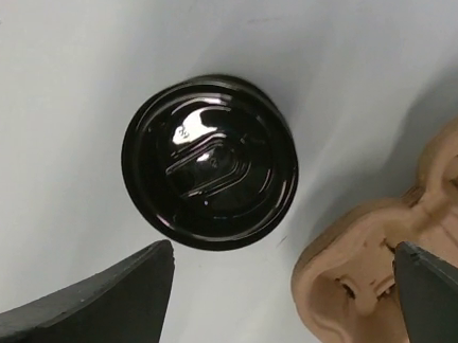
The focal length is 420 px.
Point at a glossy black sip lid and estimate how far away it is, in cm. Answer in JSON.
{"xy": [210, 162], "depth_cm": 22.3}
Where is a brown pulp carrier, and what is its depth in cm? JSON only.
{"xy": [451, 220], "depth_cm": 25.3}
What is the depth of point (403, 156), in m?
0.306
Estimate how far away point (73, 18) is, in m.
0.266
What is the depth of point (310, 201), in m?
0.310
